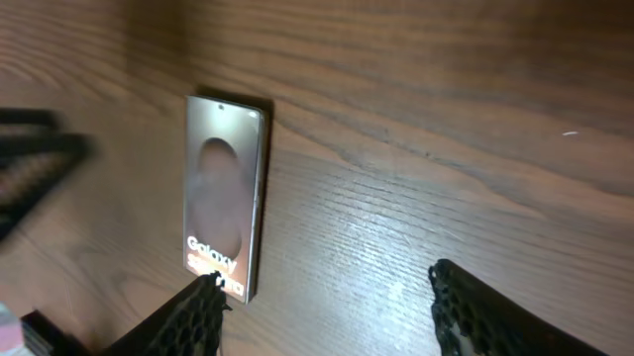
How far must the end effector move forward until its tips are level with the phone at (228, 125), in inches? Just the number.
6.1
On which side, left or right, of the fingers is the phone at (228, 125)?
left
